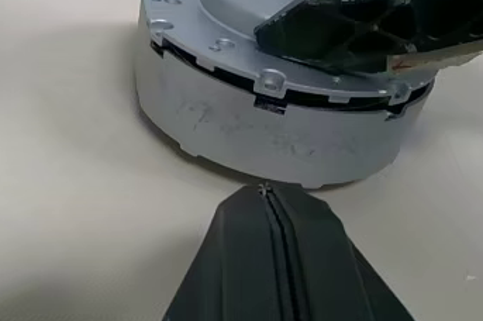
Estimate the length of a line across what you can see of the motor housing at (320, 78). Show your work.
Real size ≈ 8.1 cm
Edges: (136, 38), (425, 102)
Apparent size = sqrt((425 - 136)^2 + (102 - 38)^2) = 296 px
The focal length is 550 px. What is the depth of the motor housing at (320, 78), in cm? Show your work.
Depth = focal length * real size / apparent size = 550 * 8.1 / 296 = 15.1 cm
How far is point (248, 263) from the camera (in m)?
0.067
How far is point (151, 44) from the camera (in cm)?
14.6
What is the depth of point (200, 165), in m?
0.158
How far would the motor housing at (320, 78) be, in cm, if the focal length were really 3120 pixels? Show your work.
Depth = focal length * real size / apparent size = 3120 * 8.1 / 296 = 85.4 cm
